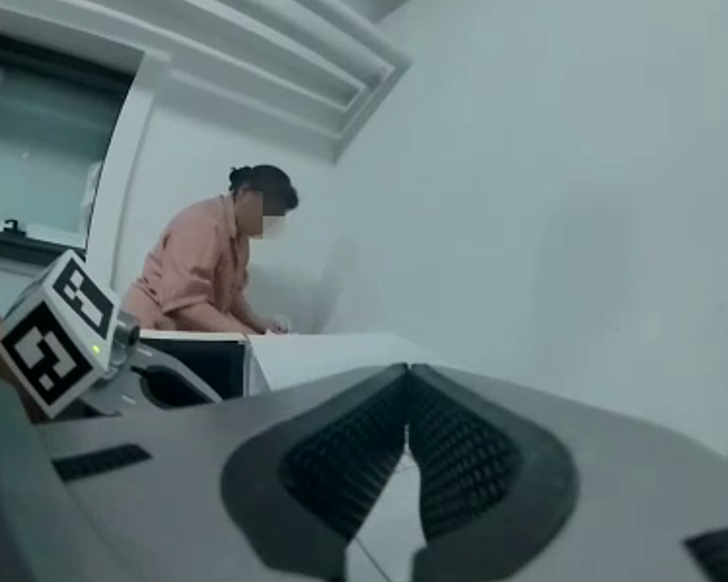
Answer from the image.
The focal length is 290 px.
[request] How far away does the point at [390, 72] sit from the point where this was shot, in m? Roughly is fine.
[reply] 1.12 m
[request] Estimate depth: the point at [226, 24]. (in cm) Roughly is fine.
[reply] 92 cm
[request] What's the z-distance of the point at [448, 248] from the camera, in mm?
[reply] 875 mm
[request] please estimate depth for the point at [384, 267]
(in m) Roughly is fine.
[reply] 1.10 m
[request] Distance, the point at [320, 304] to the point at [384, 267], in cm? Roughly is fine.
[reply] 48 cm
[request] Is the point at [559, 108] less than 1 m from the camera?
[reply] yes
